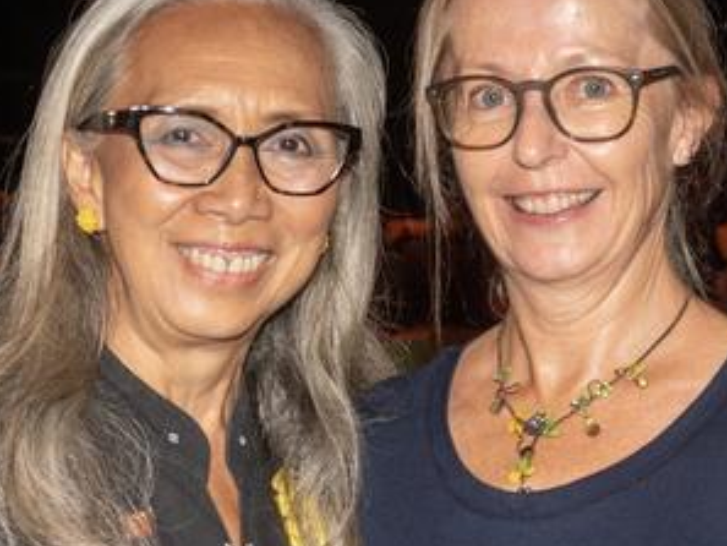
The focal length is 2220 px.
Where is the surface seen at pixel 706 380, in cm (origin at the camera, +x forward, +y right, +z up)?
(209, 32, -10)

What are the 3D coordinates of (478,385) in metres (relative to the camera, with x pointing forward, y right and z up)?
(2.32, 0.12, -0.12)

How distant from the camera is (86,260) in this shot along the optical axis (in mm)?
2111

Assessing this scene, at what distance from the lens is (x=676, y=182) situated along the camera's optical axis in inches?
90.5

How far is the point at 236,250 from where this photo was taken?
207 centimetres

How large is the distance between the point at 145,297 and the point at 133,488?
0.61ft

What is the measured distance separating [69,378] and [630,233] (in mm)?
558

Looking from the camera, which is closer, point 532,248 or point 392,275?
point 532,248

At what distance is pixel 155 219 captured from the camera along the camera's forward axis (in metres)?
2.06

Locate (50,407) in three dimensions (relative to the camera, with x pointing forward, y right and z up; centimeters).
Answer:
(195, -27, -12)

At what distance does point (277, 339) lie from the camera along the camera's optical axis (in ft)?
8.00

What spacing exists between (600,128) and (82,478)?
597 mm

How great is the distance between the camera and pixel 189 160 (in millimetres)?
2051

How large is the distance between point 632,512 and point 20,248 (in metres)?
0.62

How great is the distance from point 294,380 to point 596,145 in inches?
18.3

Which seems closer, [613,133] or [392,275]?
[613,133]

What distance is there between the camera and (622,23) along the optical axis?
212 cm

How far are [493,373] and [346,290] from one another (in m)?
0.22

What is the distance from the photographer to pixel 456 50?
2.19 m

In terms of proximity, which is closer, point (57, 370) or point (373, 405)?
point (57, 370)

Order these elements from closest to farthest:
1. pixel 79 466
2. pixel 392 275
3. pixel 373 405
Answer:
1. pixel 79 466
2. pixel 373 405
3. pixel 392 275

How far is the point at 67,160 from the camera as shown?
2.10 meters

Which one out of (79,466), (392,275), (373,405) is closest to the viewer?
(79,466)
